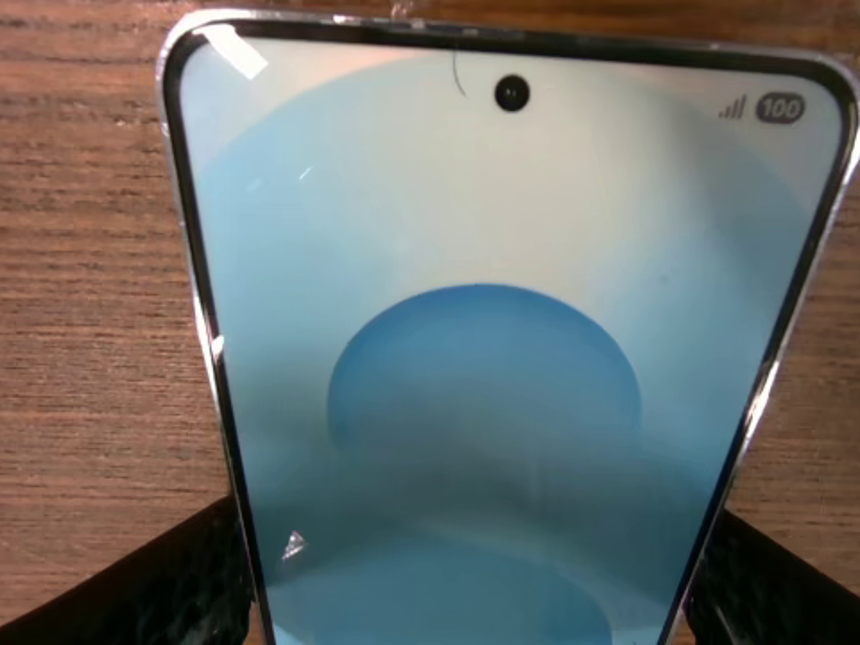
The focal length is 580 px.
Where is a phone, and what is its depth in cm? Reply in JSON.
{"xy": [507, 214], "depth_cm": 6.1}
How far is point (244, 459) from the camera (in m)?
0.076
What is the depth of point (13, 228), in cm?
7.1
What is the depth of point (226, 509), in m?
0.086
